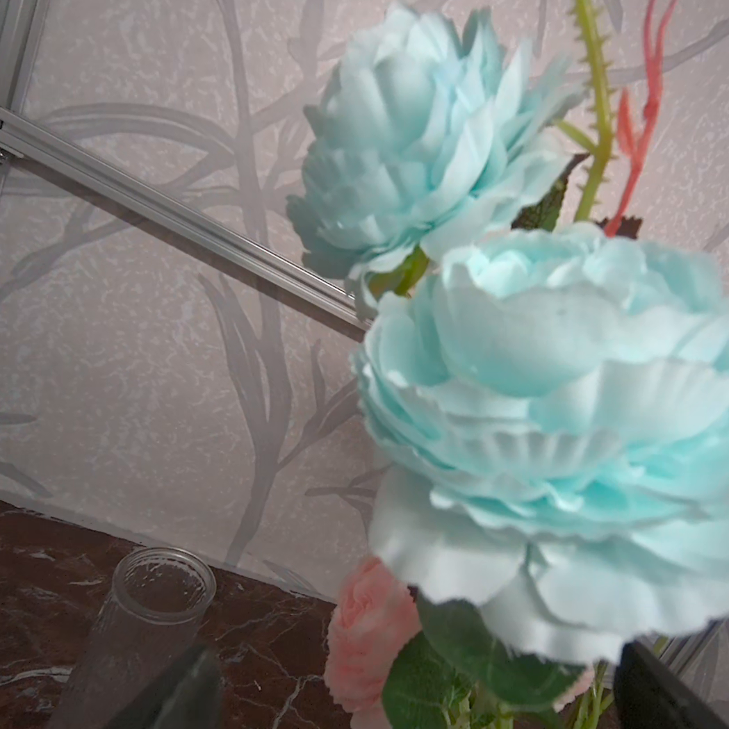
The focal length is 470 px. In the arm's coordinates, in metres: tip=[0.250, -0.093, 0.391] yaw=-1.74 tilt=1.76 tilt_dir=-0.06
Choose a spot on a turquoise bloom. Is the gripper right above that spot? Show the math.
Turquoise bloom: pixel (595, 384)
Spot straight below the gripper: (411, 672)
Offset right in the picture ≈ -0.008 m (measured in the arm's xy plane; from this camera angle, the point appears right of the landing spot)
Offset up in the picture ≈ -0.020 m (measured in the arm's xy plane; from this camera angle, the point appears above the landing spot)
Picture right, in the arm's axes = (cos(yaw), sin(yaw)) = (cos(-1.74), sin(-1.74)) = (-0.168, -0.986)
Picture up, in the arm's axes = (-sin(yaw), cos(yaw)) = (0.986, -0.168)
Move = offset right × picture right + offset up × picture up = -0.008 × (-0.168, -0.986) + (-0.020) × (0.986, -0.168) = (-0.018, 0.011) m
Target = tip + move = (0.250, -0.093) + (-0.018, 0.011) = (0.232, -0.082) m
Length of the move = √((-0.018)² + 0.011²) = 0.021 m
Lined up (within 0.02 m)? 0.021 ≥ 0.02, so no
